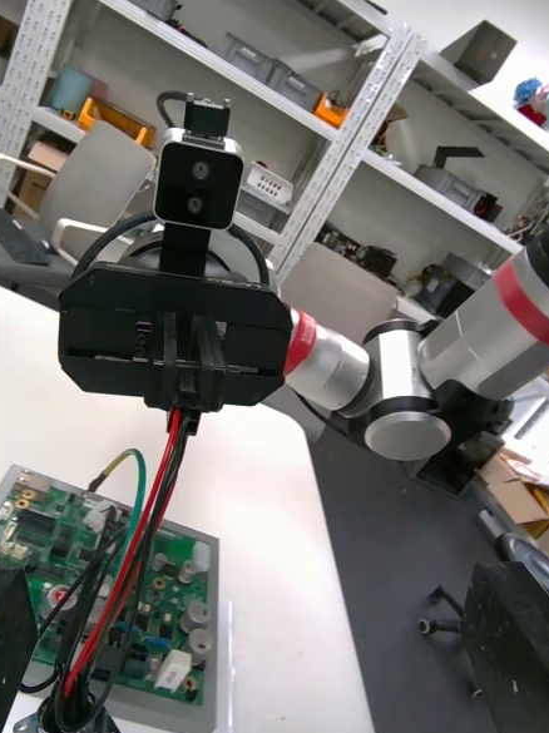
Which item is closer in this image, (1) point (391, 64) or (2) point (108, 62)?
(1) point (391, 64)

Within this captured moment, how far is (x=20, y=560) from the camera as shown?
337 mm

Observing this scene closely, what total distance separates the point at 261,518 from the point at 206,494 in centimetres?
9.3

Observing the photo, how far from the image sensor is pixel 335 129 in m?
2.334

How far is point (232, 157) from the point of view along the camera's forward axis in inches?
9.56

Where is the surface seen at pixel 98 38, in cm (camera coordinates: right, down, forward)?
(-88.5, -165.5, 240.0)

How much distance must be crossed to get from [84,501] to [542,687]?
15.21 inches

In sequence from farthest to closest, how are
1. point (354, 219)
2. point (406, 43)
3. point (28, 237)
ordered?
point (354, 219) → point (406, 43) → point (28, 237)

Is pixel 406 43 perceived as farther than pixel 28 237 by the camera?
Yes

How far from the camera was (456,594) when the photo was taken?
2.233 metres

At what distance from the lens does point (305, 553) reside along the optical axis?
74.0cm

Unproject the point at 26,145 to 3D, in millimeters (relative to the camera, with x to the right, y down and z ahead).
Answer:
(-1199, -1070, 2315)

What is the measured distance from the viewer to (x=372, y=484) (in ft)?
8.907

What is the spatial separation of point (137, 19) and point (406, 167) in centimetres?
144.5

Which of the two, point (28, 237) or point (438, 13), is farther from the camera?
point (438, 13)

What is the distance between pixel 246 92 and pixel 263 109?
0.125 metres

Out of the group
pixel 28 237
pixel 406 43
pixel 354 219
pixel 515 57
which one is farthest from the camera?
pixel 354 219

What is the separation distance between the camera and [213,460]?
818 millimetres

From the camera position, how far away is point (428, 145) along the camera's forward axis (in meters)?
2.568

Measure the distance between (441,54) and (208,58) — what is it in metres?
1.038

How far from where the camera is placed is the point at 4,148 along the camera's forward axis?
2.232 meters

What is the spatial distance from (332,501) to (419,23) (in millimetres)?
2284

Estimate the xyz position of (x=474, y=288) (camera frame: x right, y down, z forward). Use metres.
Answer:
(1.119, -0.436, 2.771)
